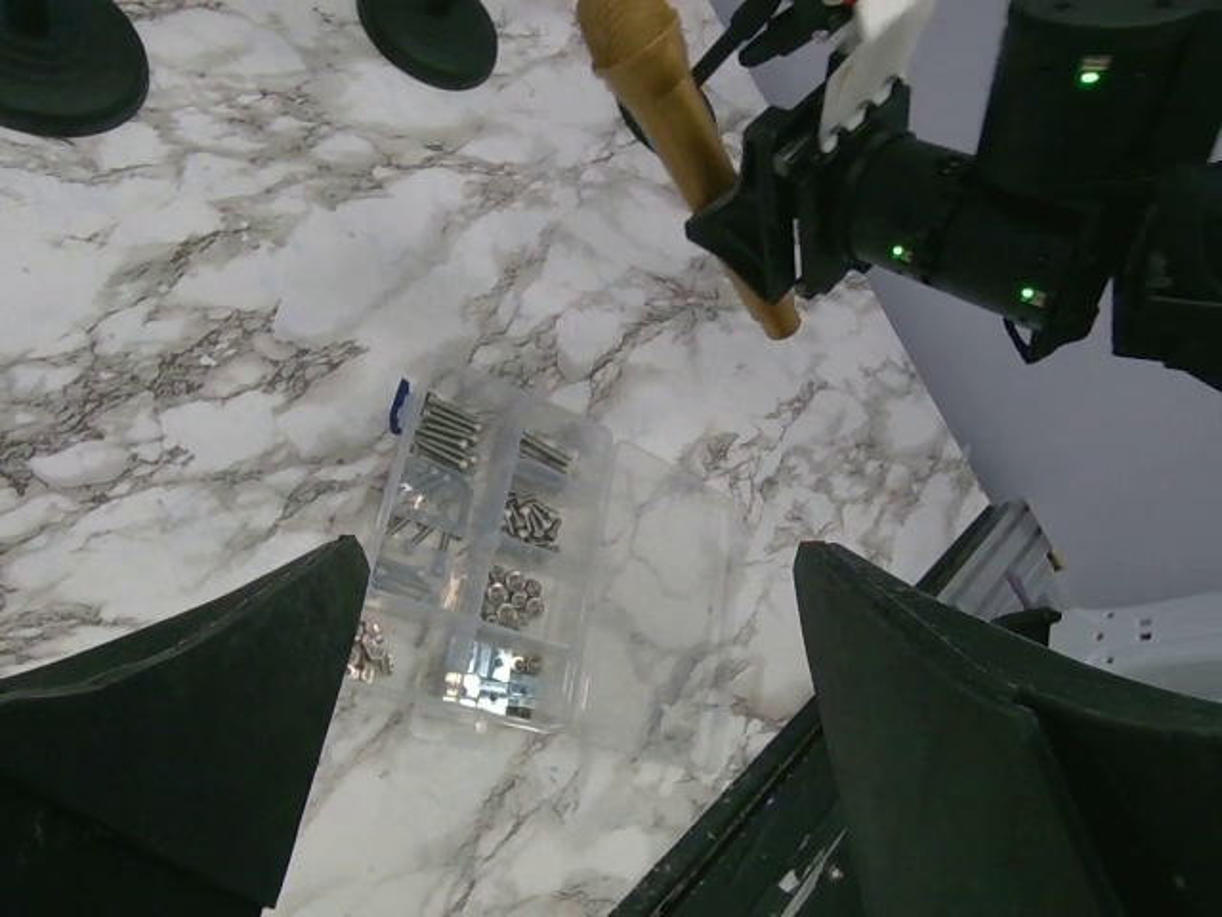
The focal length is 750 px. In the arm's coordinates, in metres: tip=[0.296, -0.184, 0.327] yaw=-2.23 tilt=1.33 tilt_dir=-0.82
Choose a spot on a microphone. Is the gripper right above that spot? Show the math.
Microphone: at (673, 125)
Where the gripper would land: (293, 703)
Error right in the picture ≈ 0.105 m
Error up in the picture ≈ 0.273 m
Picture right, in the arm's axes = (cos(yaw), sin(yaw)) = (cos(-2.23), sin(-2.23)) = (-0.612, -0.790)
Picture up, in the arm's axes = (-sin(yaw), cos(yaw)) = (0.790, -0.612)
Move = error right · picture right + error up · picture up = 0.105 · (-0.612, -0.790) + 0.273 · (0.790, -0.612) = (0.151, -0.250) m
Target = tip + move = (0.296, -0.184) + (0.151, -0.250) = (0.447, -0.434) m
Distance to move = √(0.151² + (-0.250)²) = 0.292 m
Lined up (within 0.02 m)? 0.292 ≥ 0.02, so no
